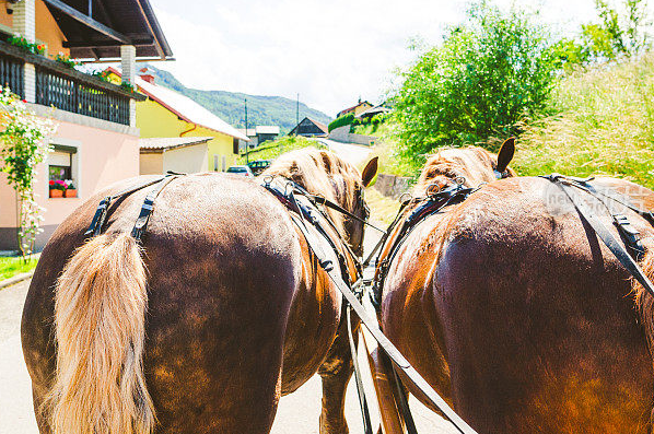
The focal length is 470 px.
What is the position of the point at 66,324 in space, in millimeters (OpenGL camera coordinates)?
(-787, -323, -1484)

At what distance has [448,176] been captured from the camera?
106 inches

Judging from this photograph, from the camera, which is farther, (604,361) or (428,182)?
(428,182)

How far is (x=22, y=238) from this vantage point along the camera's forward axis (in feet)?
33.6

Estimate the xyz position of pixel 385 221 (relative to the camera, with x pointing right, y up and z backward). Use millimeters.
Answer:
(1868, -130, -14759)

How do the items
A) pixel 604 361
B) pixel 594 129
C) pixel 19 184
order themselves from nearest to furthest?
pixel 604 361, pixel 594 129, pixel 19 184

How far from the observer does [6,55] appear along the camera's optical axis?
10575mm

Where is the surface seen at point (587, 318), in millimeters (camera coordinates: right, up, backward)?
(714, -277, -1260)

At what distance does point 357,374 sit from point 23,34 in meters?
13.1

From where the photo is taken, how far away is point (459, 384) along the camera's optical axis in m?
1.50

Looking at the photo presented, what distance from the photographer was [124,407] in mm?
1404

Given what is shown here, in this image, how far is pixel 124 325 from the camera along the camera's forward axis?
1.42 meters

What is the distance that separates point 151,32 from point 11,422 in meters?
15.1

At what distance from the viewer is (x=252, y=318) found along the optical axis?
5.42ft

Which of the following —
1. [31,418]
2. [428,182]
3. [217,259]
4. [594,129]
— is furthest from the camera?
[594,129]

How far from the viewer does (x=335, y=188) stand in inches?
133

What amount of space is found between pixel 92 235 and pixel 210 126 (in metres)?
31.4

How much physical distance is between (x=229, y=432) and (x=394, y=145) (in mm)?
16427

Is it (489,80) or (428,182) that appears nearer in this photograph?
(428,182)

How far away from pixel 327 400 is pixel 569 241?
2110 mm

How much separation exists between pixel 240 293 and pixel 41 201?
11772 millimetres

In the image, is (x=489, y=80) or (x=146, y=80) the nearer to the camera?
(x=489, y=80)

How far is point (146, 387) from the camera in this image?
1489mm
